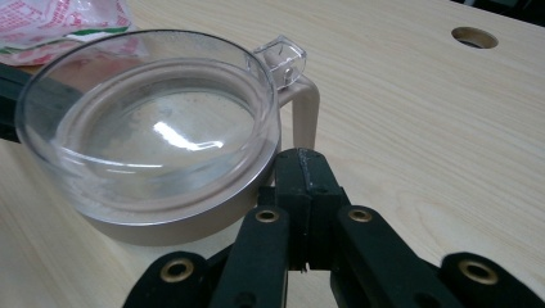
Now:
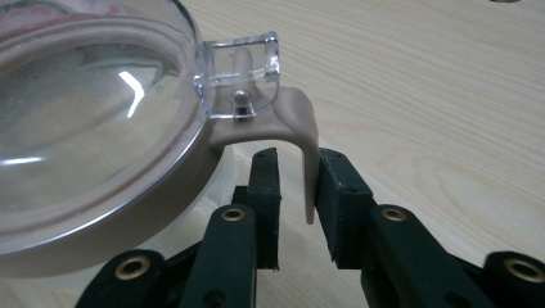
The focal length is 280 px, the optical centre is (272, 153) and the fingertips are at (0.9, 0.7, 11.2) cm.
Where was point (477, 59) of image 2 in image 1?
[455, 101]
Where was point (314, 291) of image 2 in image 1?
out of view
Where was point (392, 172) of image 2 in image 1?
[377, 204]
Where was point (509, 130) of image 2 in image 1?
[480, 168]
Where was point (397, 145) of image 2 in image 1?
[383, 179]
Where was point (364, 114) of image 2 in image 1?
[354, 149]
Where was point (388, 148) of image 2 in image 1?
[375, 181]
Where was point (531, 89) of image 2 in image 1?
[500, 130]
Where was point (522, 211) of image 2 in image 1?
[488, 242]
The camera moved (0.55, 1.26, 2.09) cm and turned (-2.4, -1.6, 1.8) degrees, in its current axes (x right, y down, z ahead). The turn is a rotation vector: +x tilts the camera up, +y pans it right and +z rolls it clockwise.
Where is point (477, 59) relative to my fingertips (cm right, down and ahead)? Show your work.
In image 1: (455, 101)
Lens distortion: small
Without the rotation = (455, 101) rotated by (2.4, 1.6, -1.8) degrees = (466, 82)
Shift in y = 82 - 59 = 23 px
Pixels from centre = 82 - 153 = -71 px
Depth = (focal length * move down - pixels from centre * move ahead) / shift = (280 * 1.26 - (-71) * 2.09) / 23 = (352.8 - (-148.39)) / 23 = 501.19 / 23 = 21.8 cm
Right of the camera ~ 16.2 cm
Down from the camera ~ -7.4 cm
Offset = (right, down, depth) - fingertips = (16.2, -7.4, 21.8) - (0.9, 0.7, 11.2) = (15.3, -8.1, 10.6) cm
Between the fingers? no
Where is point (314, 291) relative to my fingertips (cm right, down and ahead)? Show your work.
In image 1: out of view, so can't triangulate
Estimated depth ~ 12.7 cm
Right of the camera = (x - centre x) * depth / focal length = (314 - 272) * 12.7 / 280 = 1.9 cm
Down from the camera = (y - centre y) * depth / focal length = (291 - 153) * 12.7 / 280 = 6.3 cm
Offset = (right, down, depth) - fingertips = (1.9, 6.3, 12.7) - (0.9, 0.7, 11.2) = (1.0, 5.6, 1.5) cm
Between the fingers? no
